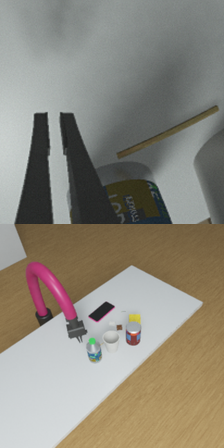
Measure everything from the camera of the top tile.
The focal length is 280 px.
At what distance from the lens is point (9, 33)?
106 millimetres

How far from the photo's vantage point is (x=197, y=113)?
178 millimetres

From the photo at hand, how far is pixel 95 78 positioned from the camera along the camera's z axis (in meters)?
0.135

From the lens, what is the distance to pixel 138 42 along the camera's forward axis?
0.424 ft
